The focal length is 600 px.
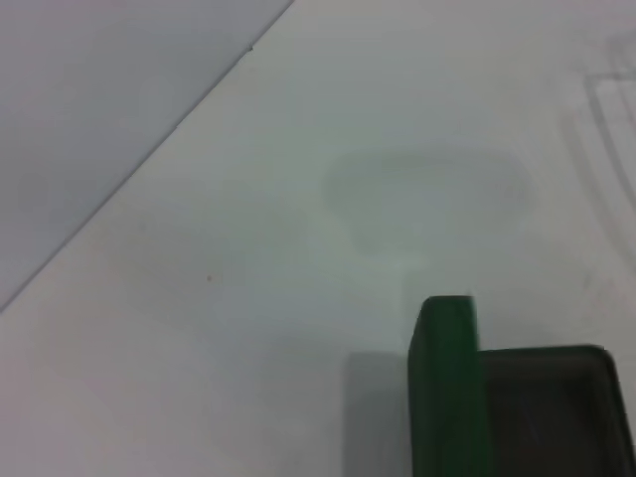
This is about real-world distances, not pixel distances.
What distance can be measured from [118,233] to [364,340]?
0.457ft

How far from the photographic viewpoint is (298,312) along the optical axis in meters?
0.285

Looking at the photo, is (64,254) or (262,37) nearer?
(64,254)

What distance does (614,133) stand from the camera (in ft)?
1.030

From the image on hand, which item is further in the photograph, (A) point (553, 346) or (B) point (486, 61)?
(B) point (486, 61)

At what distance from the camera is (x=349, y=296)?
0.939 ft

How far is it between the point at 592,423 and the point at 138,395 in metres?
0.191

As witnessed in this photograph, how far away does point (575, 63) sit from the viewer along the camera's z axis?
1.109 ft

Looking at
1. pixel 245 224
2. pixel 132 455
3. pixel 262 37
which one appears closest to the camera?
pixel 132 455

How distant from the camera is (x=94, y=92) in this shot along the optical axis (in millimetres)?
282

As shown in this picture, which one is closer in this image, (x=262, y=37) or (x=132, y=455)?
(x=132, y=455)

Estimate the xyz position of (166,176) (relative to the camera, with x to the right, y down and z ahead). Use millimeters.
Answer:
(-79, -35, 328)

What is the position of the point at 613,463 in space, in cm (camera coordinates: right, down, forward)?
(11.3, 8.4, 22.9)

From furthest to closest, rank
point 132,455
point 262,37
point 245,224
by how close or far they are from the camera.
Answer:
point 262,37, point 245,224, point 132,455

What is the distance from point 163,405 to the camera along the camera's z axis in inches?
10.67

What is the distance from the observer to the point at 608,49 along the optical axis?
34.0 centimetres

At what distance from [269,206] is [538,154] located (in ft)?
0.460

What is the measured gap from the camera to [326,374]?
270mm

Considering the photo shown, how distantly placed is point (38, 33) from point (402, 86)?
18.8cm

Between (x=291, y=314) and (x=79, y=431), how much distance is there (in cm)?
10.6

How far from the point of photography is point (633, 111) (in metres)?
0.319

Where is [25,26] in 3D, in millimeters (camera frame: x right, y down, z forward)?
(-110, -83, 236)

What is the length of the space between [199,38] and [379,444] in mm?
224
